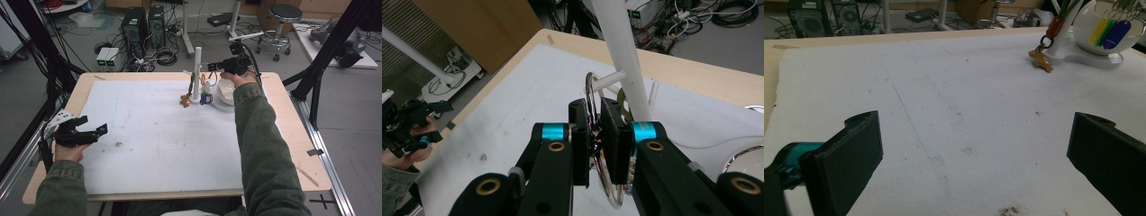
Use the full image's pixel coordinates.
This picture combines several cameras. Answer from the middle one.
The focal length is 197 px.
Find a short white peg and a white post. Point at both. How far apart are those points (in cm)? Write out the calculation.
Short white peg: pixel (610, 79), depth ≈ 14.8 cm
White post: pixel (620, 49), depth ≈ 14.5 cm
Gap in the image plane ≈ 2.3 cm
Depth gap = 14.8 − 14.5 = 0.3 cm
Straight-line distance = √(gap in the image plane² + depth gap²) = √(2.3² + 0.3²) = 2.3 cm
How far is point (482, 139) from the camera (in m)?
0.48
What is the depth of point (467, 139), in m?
0.51
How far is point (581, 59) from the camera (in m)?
0.49
